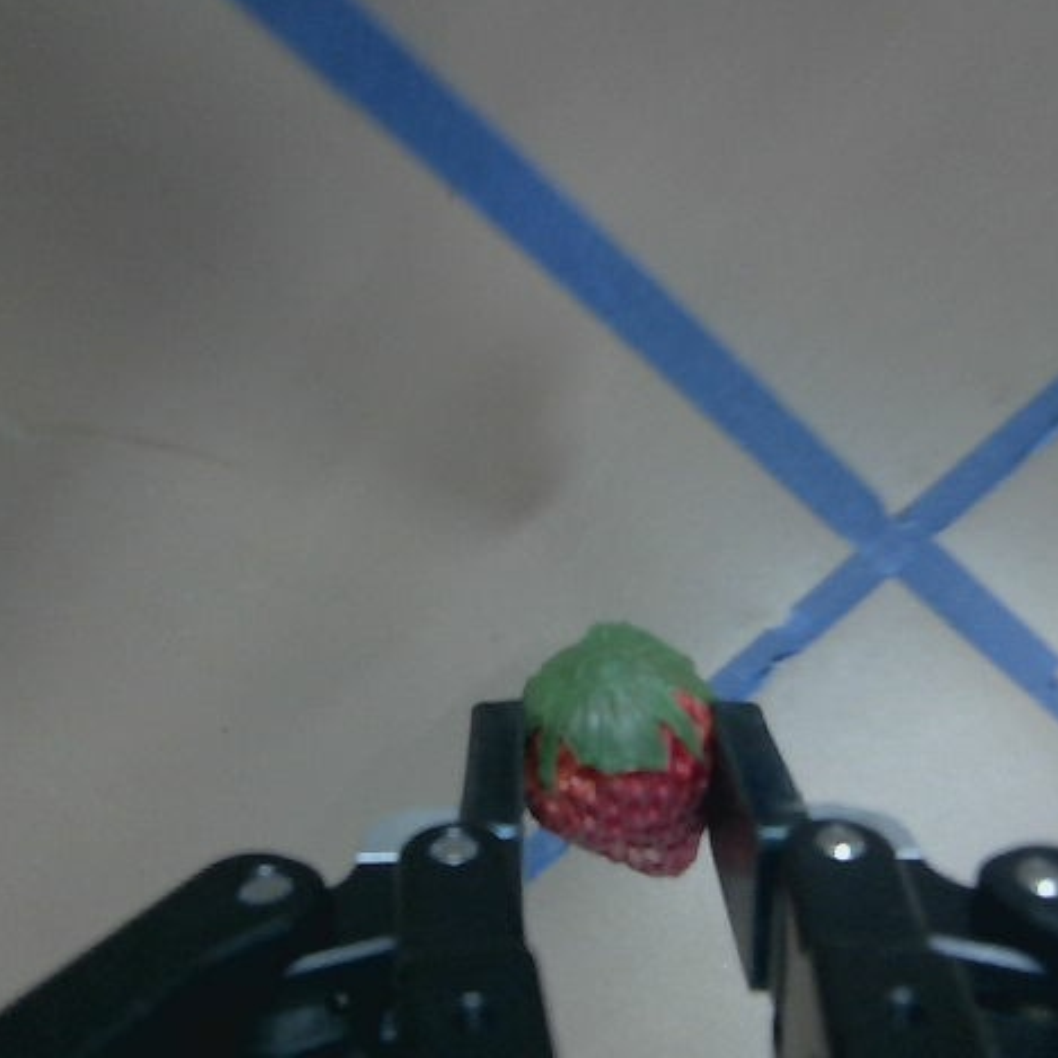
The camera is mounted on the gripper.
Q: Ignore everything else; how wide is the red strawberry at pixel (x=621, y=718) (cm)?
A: 2.5 centimetres.
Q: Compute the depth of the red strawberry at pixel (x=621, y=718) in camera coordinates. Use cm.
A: 14.0 centimetres.
